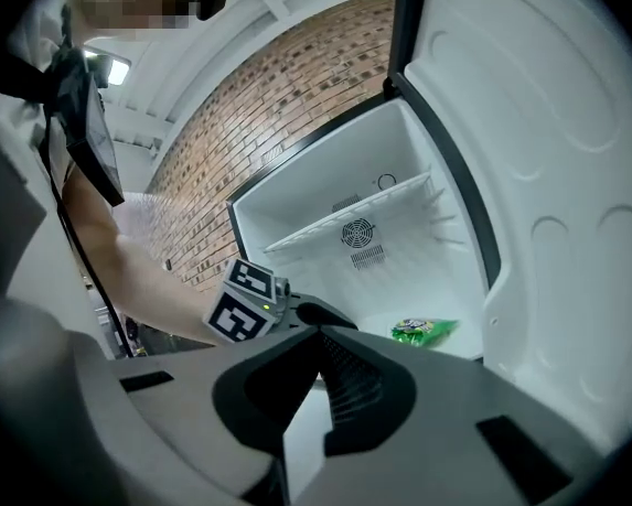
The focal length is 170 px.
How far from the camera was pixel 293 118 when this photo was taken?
23.68 inches

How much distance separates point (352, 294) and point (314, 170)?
1.122 feet

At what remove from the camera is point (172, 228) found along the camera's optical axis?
3.698 ft

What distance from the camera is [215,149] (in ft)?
2.68

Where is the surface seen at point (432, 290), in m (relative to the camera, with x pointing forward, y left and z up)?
(0.361, -0.290, -0.098)

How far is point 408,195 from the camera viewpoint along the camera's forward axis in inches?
12.56

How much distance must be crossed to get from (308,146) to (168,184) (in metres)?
1.62

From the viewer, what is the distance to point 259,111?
26.12 inches

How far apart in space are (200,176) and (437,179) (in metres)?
1.24

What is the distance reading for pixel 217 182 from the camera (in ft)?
2.72

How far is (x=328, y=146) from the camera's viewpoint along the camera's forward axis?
24.5cm

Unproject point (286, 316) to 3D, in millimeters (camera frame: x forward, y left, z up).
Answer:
(194, 36, -78)

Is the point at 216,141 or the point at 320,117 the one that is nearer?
the point at 320,117

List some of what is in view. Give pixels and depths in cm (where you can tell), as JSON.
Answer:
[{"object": "packet", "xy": [422, 330], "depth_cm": 25.2}, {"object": "fridge", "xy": [411, 275], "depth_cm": 38.5}, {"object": "shelf", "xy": [350, 215]}]

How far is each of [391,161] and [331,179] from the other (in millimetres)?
151

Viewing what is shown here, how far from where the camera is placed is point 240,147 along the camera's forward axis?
73.3cm

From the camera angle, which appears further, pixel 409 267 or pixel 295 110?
pixel 295 110

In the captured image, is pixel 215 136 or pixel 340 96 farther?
pixel 215 136
